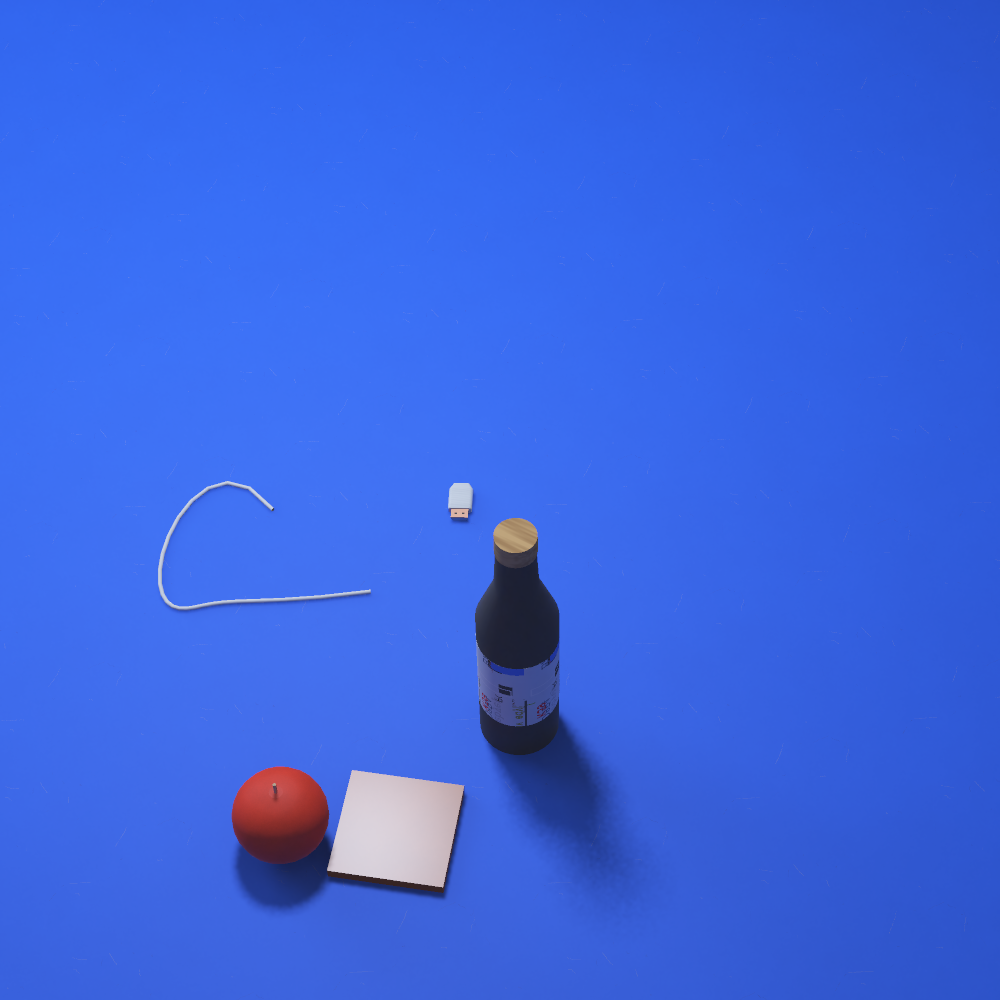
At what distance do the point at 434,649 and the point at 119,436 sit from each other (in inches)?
13.85

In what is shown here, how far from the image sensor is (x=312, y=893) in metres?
1.493

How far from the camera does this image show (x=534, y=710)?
4.982ft

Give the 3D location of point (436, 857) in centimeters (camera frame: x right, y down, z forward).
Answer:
(-4.6, 25.8, 150.0)

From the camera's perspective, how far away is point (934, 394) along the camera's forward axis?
178.0cm

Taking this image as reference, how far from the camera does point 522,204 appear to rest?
193.6cm

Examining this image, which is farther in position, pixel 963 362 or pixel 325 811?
pixel 963 362

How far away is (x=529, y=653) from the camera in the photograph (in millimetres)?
1460

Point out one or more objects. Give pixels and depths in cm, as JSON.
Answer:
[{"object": "tile", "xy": [396, 831], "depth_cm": 151.4}, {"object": "bottle", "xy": [517, 646], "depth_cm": 145.3}]

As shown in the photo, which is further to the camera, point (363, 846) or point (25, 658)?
point (25, 658)

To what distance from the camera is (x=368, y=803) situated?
5.016ft

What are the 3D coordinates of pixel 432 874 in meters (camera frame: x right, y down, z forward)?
(-0.048, 0.269, 1.491)

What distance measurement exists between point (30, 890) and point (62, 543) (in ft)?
1.037

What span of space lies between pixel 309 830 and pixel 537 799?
0.176 meters

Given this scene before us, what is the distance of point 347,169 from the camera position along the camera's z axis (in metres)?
1.971

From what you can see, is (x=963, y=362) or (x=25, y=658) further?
(x=963, y=362)

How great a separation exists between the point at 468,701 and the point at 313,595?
0.161m

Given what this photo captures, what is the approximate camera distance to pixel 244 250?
190.5 centimetres
